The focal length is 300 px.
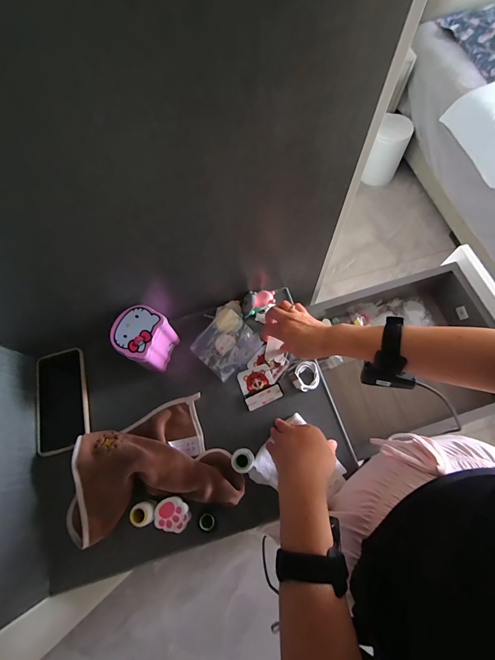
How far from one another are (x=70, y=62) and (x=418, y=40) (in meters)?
1.327

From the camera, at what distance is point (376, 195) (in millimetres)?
1412

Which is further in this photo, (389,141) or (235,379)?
(389,141)

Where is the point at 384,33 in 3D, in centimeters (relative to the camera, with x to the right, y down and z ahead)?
(10.7, -23.0, 23.3)

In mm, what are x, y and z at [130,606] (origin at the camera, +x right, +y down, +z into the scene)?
(-352, 831, 904)

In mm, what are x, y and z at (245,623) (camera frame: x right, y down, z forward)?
(-6, 926, 950)

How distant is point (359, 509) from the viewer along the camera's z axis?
0.354m

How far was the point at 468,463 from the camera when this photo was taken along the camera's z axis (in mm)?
347

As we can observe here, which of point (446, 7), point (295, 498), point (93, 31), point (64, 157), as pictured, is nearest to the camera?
point (295, 498)

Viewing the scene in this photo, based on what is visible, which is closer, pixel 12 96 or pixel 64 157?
pixel 12 96

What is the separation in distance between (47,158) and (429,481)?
28.78 inches

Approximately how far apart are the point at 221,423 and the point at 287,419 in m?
0.104

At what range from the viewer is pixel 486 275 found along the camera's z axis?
1.836 feet

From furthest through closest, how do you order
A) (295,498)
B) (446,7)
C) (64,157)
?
(446,7) > (64,157) > (295,498)

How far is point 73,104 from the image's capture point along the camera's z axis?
480mm

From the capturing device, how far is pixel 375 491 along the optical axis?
35.2 centimetres

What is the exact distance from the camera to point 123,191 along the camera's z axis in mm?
568

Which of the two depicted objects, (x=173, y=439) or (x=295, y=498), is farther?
(x=173, y=439)

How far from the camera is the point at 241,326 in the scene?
1.690 feet

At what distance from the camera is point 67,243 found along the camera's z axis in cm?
56.5

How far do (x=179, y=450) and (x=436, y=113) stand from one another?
4.835 feet

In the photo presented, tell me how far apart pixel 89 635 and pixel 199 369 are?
1029mm

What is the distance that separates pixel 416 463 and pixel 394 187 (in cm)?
140.9
